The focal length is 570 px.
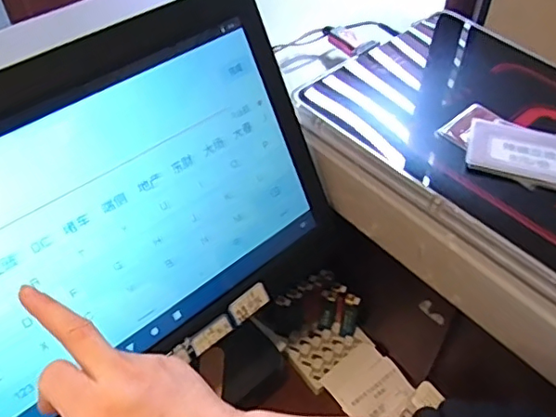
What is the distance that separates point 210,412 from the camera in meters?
0.331

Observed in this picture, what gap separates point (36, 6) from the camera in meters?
2.476

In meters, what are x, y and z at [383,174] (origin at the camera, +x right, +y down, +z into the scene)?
(0.087, -0.028, 0.461)

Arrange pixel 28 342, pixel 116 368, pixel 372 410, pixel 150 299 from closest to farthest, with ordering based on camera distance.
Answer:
pixel 116 368, pixel 28 342, pixel 150 299, pixel 372 410

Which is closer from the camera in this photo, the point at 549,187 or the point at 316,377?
the point at 549,187

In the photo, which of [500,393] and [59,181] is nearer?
[59,181]

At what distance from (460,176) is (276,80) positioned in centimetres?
17.1

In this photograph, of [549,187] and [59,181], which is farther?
[549,187]

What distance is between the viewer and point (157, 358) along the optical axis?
34.5 centimetres

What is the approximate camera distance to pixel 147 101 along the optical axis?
1.355 ft

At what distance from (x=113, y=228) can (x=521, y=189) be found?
0.310m

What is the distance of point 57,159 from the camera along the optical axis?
0.385 m

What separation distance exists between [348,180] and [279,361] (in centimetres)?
25.4

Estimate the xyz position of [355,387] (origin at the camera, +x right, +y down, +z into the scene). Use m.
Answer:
(0.093, 0.213, 0.665)

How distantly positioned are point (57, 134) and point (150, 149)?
6.3cm

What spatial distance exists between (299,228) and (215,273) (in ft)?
0.297

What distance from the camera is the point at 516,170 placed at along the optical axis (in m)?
0.440

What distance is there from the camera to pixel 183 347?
1.482ft

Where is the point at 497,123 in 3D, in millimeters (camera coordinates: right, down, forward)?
(189, -72, 478)

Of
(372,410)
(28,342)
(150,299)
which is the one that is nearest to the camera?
(28,342)

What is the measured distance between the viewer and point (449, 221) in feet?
1.402

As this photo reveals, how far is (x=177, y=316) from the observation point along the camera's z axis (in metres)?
0.449

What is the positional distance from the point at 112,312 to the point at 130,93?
158mm
